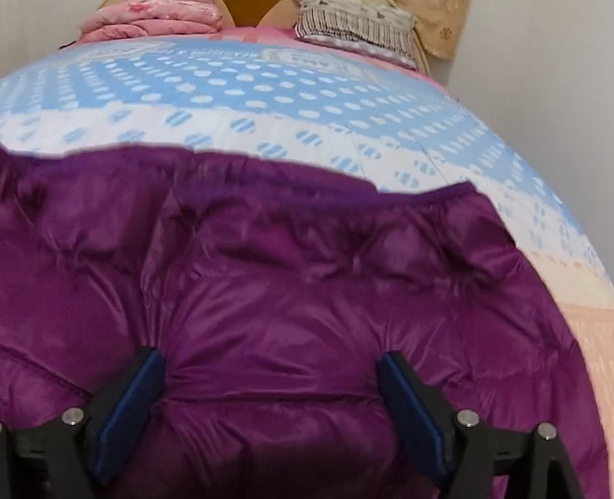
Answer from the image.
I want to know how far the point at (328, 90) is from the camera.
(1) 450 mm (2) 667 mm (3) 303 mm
(1)
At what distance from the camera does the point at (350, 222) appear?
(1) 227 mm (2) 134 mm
(2)
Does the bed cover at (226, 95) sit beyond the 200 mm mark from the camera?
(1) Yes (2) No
(1)
